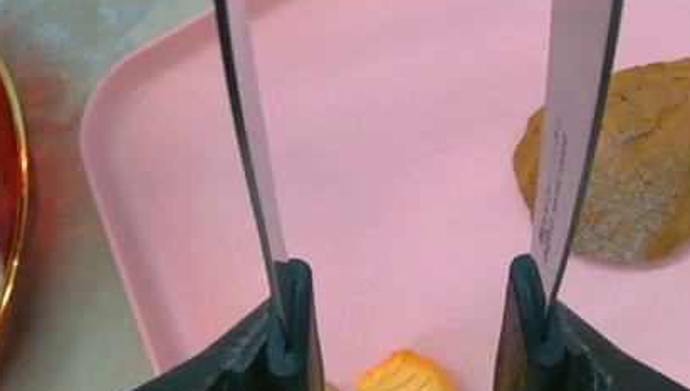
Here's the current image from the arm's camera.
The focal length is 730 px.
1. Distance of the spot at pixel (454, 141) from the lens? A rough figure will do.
25 cm
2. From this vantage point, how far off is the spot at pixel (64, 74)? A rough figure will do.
32 cm
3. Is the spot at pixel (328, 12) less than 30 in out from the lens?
yes
